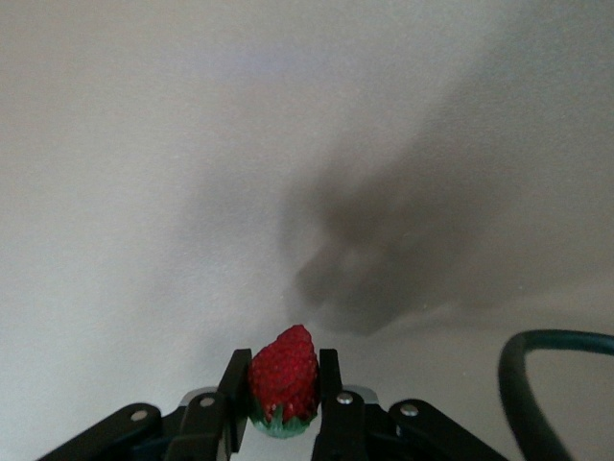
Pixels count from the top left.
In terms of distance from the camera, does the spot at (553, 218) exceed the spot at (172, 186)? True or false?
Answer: false
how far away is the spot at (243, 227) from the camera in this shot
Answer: about 6.7 inches
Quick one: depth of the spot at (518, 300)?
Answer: about 6.2 inches
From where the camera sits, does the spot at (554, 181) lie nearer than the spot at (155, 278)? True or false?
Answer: true
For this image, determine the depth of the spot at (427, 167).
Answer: about 5.6 inches
